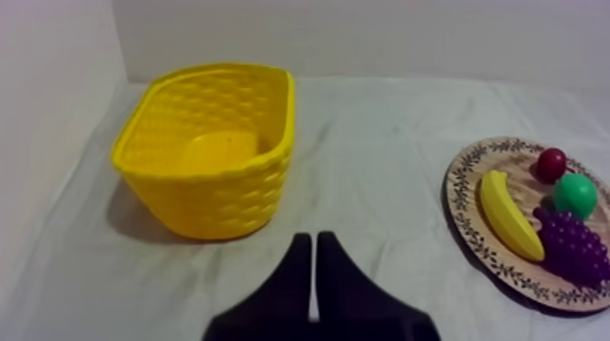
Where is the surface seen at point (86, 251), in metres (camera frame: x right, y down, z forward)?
(-0.267, 0.096, 0.362)

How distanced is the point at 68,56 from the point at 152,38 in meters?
0.21

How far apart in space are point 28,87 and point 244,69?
0.32 m

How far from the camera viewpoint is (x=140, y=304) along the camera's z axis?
1.042 feet

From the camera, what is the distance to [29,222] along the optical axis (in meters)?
0.37

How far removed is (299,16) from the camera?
620 mm

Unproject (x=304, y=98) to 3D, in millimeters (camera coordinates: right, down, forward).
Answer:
(-1, -135, 625)

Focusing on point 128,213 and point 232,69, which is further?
point 232,69

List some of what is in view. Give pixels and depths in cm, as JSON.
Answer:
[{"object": "yellow basket", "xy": [219, 195], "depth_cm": 32.3}]

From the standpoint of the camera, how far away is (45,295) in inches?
12.18

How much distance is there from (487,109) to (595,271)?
0.41 m

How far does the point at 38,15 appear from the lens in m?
0.35

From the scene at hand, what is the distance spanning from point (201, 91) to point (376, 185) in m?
0.28

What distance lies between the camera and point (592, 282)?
29.2 cm

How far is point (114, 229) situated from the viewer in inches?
15.41

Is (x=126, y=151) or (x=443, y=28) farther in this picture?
(x=443, y=28)

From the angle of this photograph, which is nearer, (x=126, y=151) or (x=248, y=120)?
(x=126, y=151)

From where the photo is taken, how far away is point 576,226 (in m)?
0.32
